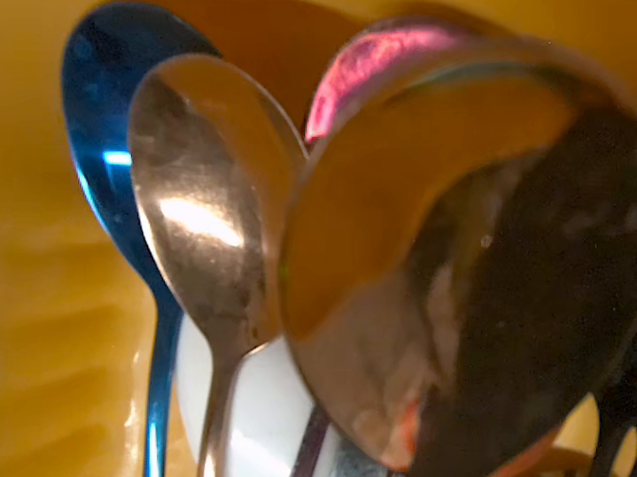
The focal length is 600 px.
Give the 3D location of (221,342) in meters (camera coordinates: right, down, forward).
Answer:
(-0.017, 0.019, 0.115)

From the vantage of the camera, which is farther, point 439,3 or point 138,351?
point 138,351

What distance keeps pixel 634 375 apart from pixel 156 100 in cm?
9.0

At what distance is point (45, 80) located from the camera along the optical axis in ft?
0.382

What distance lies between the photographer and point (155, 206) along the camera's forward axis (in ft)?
0.355

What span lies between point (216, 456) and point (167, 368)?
0.070 ft

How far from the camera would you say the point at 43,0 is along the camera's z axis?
0.347 ft

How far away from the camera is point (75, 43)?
111 mm

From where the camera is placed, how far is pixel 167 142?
10.7cm

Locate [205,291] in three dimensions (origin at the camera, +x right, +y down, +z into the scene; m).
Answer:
(-0.019, 0.009, 0.111)

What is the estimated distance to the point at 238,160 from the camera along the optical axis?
4.18 inches

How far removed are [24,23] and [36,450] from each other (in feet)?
0.282

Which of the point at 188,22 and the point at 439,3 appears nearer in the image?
the point at 439,3

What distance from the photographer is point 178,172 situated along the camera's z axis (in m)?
0.107

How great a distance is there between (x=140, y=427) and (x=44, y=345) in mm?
35

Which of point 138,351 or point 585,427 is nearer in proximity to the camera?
point 585,427

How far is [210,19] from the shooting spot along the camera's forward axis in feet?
0.376
